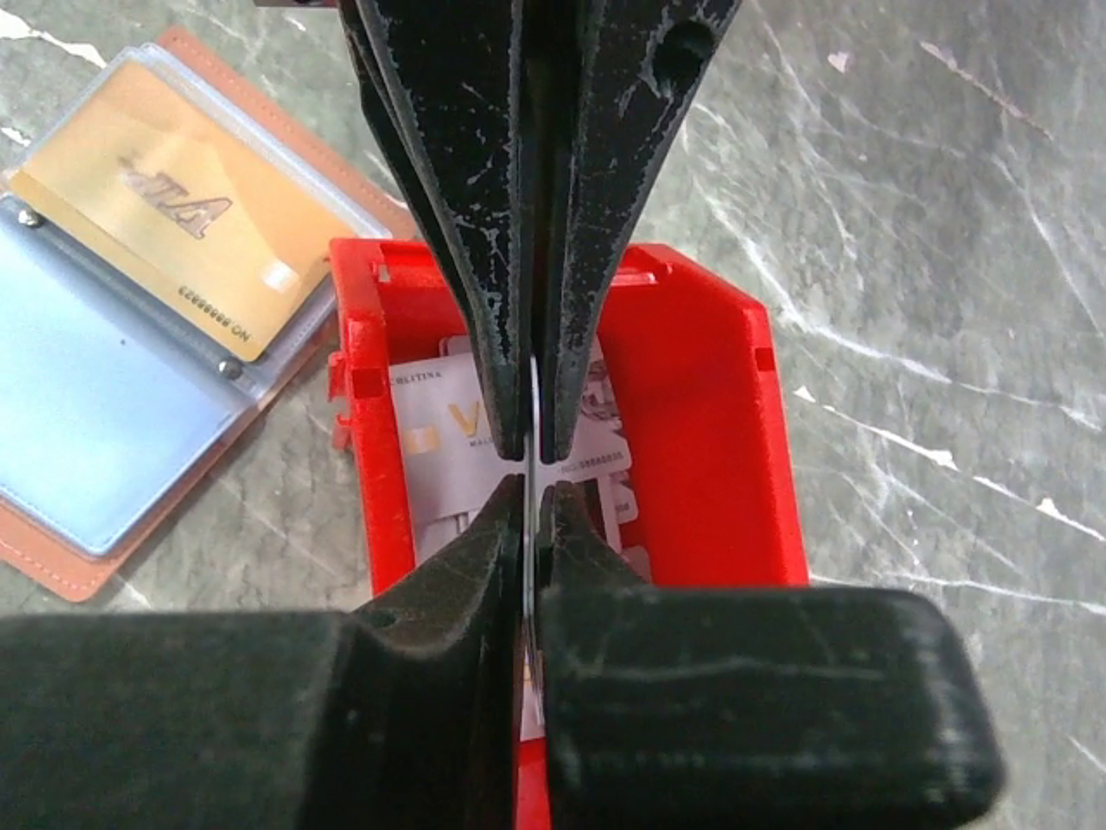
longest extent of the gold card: 85 millimeters
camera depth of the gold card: 205 millimeters
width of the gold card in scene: 54 millimeters
